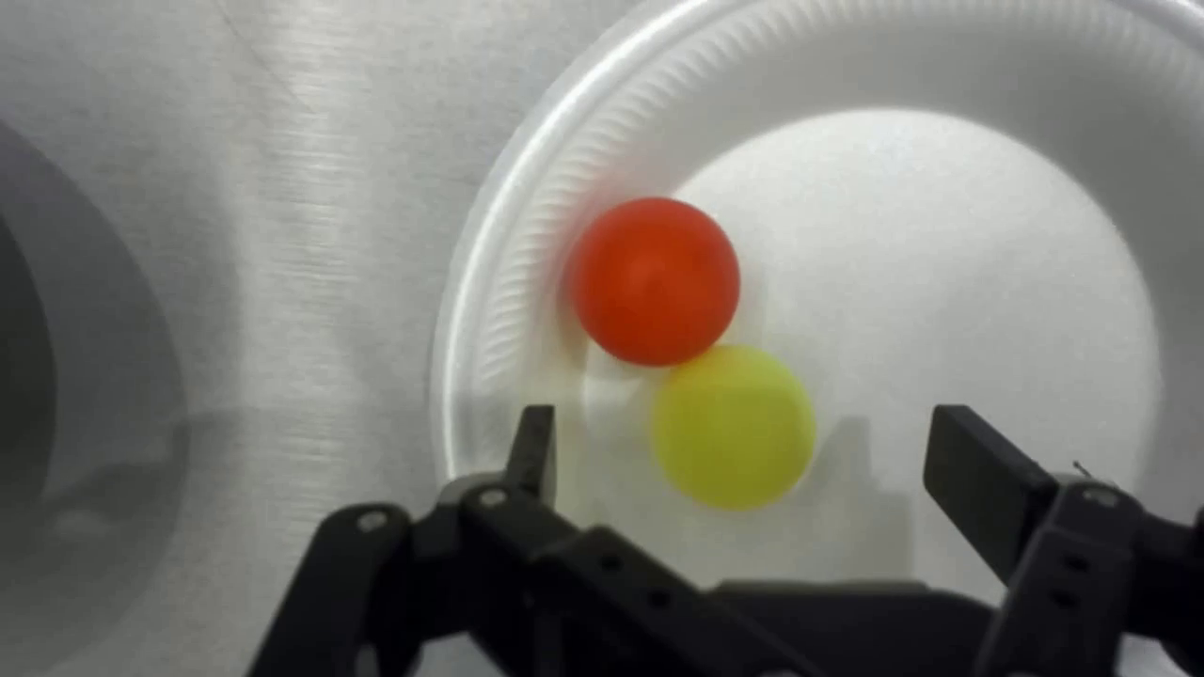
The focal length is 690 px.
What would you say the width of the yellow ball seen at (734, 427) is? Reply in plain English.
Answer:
About 0.041 metres.
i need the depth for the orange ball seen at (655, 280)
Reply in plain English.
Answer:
Around 0.152 metres.
